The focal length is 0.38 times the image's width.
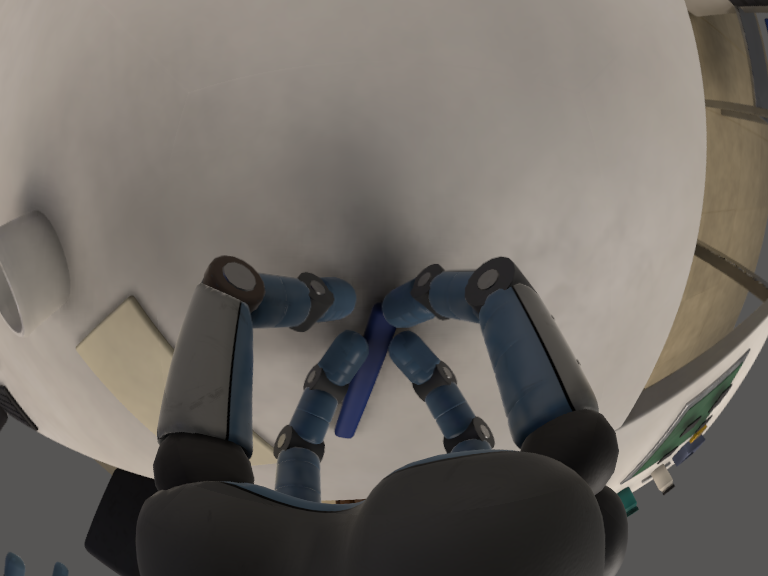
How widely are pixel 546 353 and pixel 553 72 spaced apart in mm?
155

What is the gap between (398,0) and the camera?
9.3cm

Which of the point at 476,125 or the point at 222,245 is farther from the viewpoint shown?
the point at 222,245

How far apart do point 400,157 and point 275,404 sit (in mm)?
206

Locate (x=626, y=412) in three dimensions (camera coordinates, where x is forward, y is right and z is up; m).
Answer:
(0.281, 0.343, -0.176)

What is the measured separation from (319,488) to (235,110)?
194 millimetres

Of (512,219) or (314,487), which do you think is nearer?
(314,487)

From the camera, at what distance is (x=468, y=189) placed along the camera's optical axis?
14.3cm

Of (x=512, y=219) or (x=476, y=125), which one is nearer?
(x=476, y=125)

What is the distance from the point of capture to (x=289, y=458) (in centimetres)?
12.1

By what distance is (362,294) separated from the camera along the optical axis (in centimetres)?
17.0

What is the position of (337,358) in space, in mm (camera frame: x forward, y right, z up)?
(155, -26, -39)

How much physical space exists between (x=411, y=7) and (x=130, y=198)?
0.198 m

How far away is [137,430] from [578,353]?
1.702ft

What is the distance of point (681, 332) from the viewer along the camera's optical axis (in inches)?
50.97

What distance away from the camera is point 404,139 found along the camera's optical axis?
130 mm

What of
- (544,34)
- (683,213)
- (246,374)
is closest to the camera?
(246,374)

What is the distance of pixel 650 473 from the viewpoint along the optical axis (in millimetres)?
604

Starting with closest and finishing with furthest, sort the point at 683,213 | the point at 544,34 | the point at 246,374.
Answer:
the point at 246,374
the point at 544,34
the point at 683,213

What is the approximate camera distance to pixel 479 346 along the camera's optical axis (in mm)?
194

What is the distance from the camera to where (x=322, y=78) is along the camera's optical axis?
4.45 inches

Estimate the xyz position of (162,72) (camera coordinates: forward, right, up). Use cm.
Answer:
(9.7, -12.6, 12.3)

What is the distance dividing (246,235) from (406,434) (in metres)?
0.212
